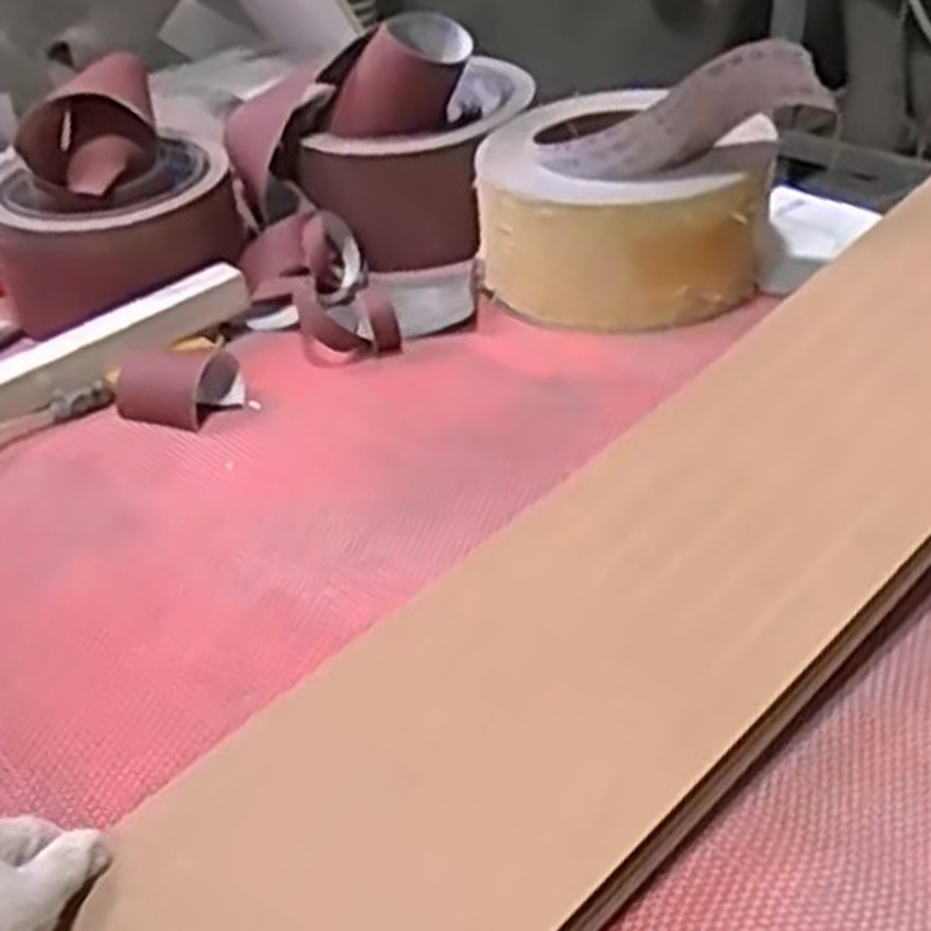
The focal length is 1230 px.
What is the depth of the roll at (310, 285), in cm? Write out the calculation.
Edge pixels: (274, 221), (359, 360)
Actual span ≈ 14.4 cm
Span in the image = √((359 - 274)² + (360 - 221)²) = 163 px
Depth = focal length × actual span / span in the image = 1230 × 14.4 / 163 = 108.7 cm
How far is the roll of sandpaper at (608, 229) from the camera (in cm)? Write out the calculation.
Edge pixels: (477, 210), (768, 210)
Actual span ≈ 25.3 cm
Span in the image = 768 - 477 = 291 px
Depth = focal length × actual span / span in the image = 1230 × 25.3 / 291 = 106.9 cm
